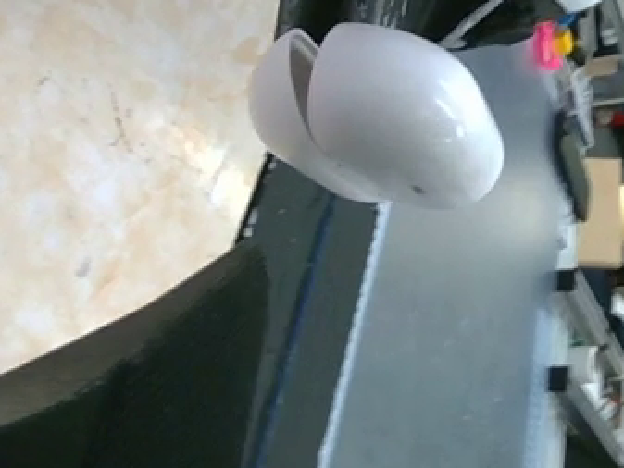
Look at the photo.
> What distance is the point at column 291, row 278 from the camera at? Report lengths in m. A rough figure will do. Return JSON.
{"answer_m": 0.49}
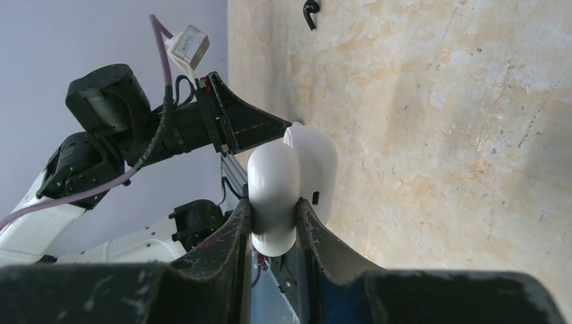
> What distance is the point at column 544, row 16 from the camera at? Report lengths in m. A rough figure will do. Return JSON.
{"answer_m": 0.15}
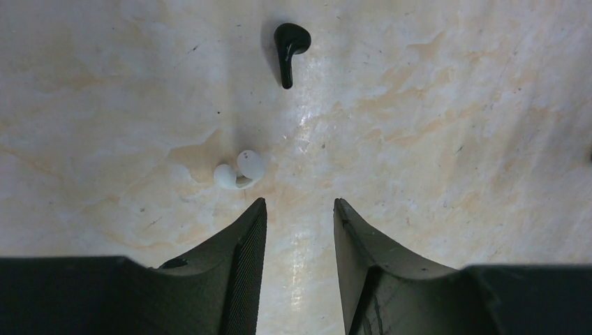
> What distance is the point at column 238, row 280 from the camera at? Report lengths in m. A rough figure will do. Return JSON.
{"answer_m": 0.08}
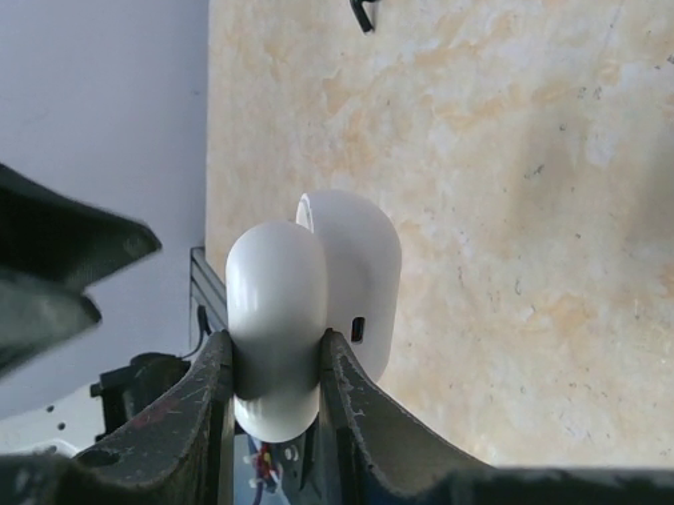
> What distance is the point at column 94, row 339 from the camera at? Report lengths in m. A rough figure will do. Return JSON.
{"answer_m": 0.77}
